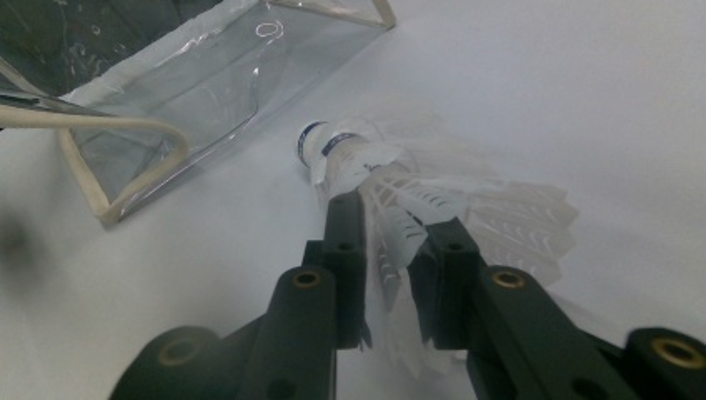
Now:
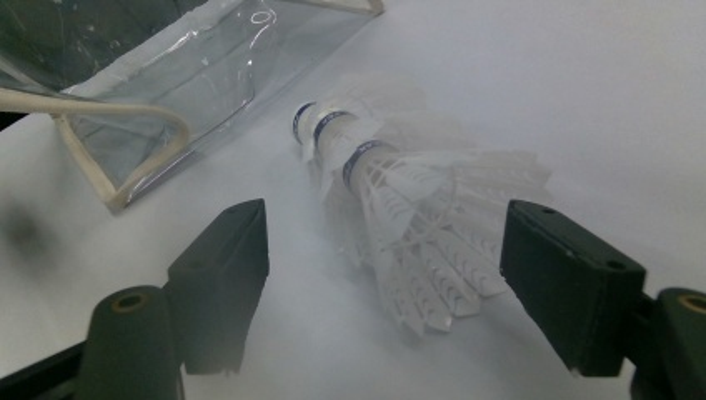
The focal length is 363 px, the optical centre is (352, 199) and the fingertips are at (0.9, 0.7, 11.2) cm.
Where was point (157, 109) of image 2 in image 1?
[155, 122]
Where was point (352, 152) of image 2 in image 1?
[362, 177]
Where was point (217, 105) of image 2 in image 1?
[218, 118]
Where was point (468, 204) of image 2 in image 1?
[480, 236]
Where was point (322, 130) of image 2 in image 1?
[330, 151]
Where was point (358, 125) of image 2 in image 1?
[370, 150]
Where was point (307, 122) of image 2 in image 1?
[315, 142]
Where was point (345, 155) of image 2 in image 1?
[355, 180]
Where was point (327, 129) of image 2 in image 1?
[335, 150]
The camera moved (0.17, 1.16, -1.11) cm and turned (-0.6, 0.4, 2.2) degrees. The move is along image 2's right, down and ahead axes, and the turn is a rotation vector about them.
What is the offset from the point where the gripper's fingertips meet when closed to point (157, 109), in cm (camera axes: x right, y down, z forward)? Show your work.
Match in image 1: (155, 122)
Lens distortion: small
Corrected for the turn = (155, 122) rotated by (0.6, -0.4, -2.2) degrees = (148, 125)
Disparity in y = 125 - 109 = 16 px
Pixels from centre = 125 - 199 = -74 px
Depth = (focal length * move down - pixels from centre * move ahead) / disparity = (363 * 1.16 - (-74) * (-1.11)) / 16 = (421.08 - 82.14) / 16 = 338.94 / 16 = 21.2 cm
Right of the camera = (x - centre x) * depth / focal length = (157 - 352) * 21.2 / 363 = -11.4 cm
Down from the camera = (y - centre y) * depth / focal length = (109 - 199) * 21.2 / 363 = -5.3 cm
From the fingertips = (right, down, depth) - fingertips = (-11.4, -5.3, 21.2) - (0.9, 0.7, 11.2) = (-12.3, -6.0, 10.0) cm
Between the fingers? no
